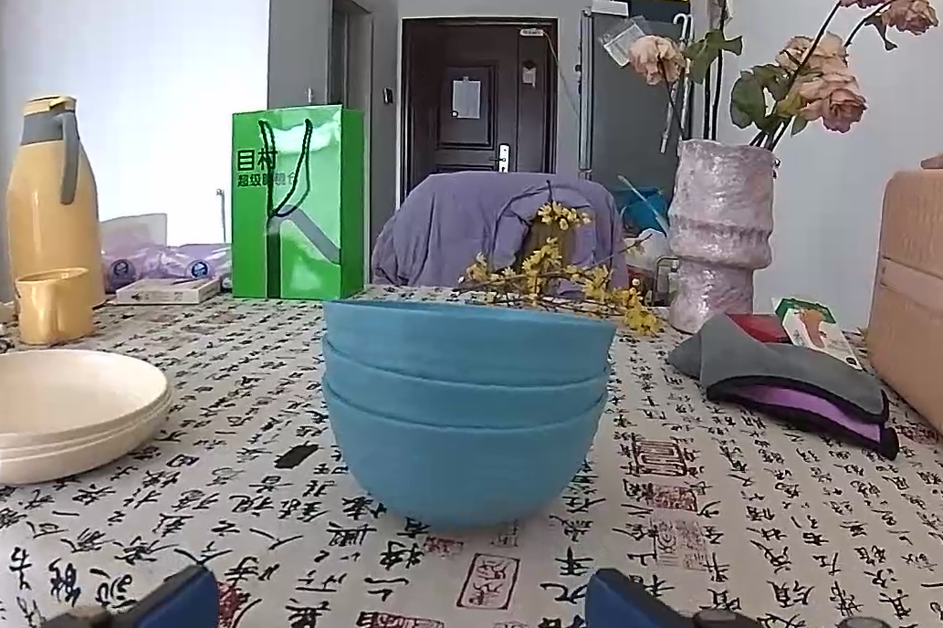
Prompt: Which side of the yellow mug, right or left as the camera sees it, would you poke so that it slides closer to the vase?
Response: Left

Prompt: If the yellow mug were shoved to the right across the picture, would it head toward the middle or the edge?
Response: The middle

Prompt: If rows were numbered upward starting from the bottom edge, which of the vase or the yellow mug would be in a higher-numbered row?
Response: The vase

